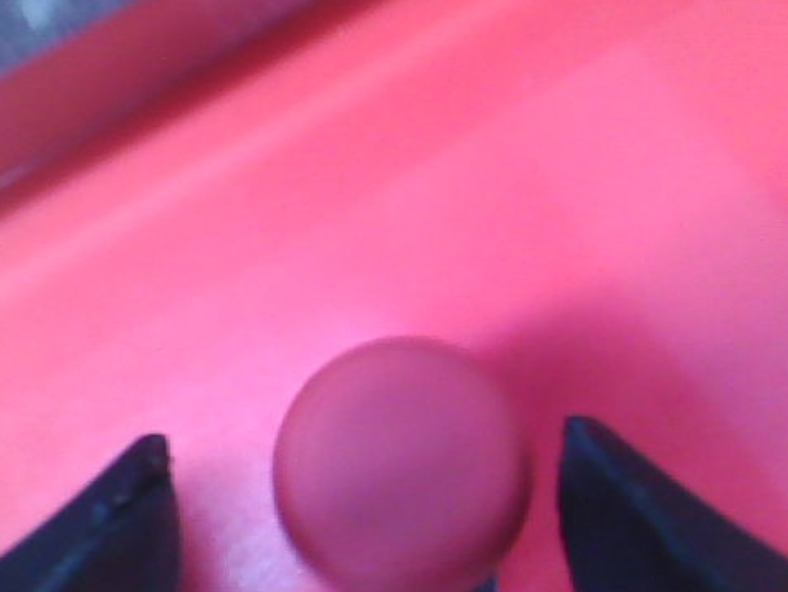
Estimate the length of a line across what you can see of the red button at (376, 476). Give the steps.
Actual size: about 3.9 cm
Endpoints: (275, 452), (527, 512)
Size in pixels = sqrt((527 - 275)^2 + (512 - 452)^2) = 259 px
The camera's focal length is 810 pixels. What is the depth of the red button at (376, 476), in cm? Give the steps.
Depth = focal length * actual size / size in pixels = 810 * 3.9 / 259 = 12.2 cm
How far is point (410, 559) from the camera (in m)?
0.116
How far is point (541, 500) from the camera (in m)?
0.187
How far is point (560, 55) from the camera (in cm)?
22.5
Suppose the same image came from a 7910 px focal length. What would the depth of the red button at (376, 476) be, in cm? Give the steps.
Depth = focal length * actual size / size in pixels = 7910 * 3.9 / 259 = 119.1 cm
